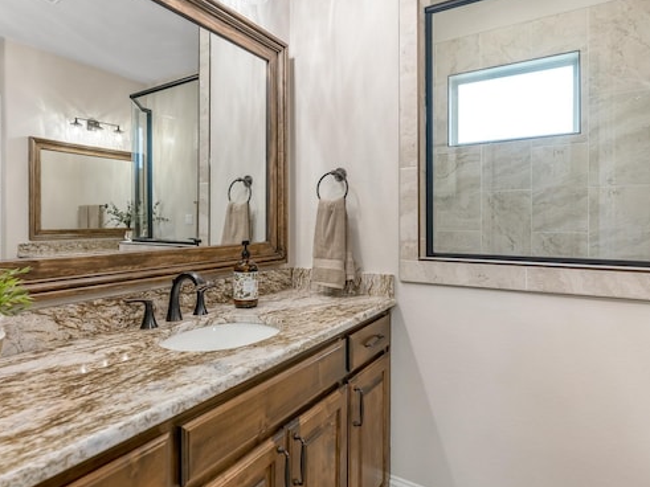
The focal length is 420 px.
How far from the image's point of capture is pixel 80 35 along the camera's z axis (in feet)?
4.08

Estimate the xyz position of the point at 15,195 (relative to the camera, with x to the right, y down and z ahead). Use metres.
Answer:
(-0.86, -0.13, 1.12)

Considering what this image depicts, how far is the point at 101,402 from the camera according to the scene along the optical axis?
78 centimetres

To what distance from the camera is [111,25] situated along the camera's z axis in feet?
4.36

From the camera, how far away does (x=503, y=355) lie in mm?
1711

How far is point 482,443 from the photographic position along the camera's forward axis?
177 centimetres

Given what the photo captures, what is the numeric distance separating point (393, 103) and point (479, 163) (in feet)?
3.44

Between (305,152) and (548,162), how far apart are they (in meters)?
1.52

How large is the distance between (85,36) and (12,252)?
2.27 feet

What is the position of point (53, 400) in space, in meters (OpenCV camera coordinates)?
(-0.52, 0.30, 0.79)

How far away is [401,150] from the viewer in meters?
1.86

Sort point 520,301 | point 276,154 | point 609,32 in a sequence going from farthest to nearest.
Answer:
point 609,32
point 276,154
point 520,301

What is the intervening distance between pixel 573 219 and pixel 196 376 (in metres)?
2.40

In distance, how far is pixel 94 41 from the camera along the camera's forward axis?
4.21 ft

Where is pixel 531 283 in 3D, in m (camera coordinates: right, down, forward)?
(0.79, 0.15, 1.64)

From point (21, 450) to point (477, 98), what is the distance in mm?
2839

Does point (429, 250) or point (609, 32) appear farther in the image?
point (609, 32)

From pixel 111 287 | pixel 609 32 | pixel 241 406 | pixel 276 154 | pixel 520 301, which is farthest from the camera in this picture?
pixel 609 32

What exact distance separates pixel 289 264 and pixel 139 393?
54.1 inches

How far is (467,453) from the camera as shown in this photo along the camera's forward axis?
1.79 m

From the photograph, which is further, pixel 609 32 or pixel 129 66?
pixel 609 32

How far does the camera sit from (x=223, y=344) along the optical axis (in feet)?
4.78

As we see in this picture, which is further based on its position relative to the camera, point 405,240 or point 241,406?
point 405,240
